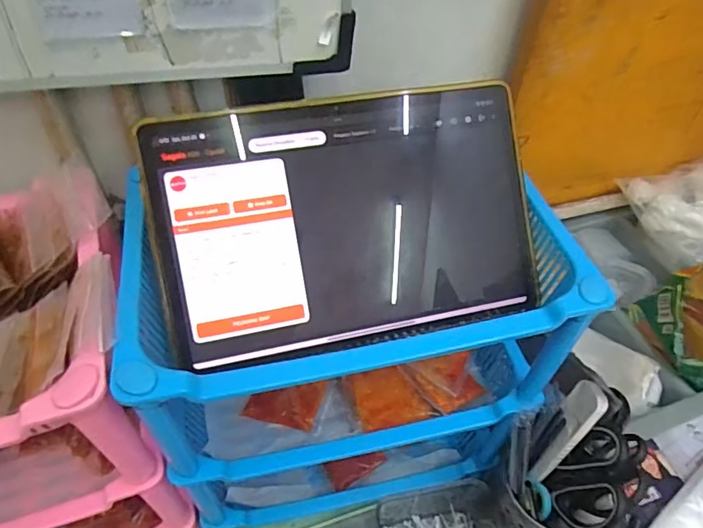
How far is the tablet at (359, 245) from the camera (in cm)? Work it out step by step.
Edges: (151, 247), (524, 191)
Physical size ≈ 25.5 cm
Apparent size = √((524 − 151)² + (247 − 191)²) = 377 px
Focal length ≈ 500 px
Distance from the camera = focal length × physical size ÷ apparent size = 500 × 25.5 ÷ 377 = 33.8 cm
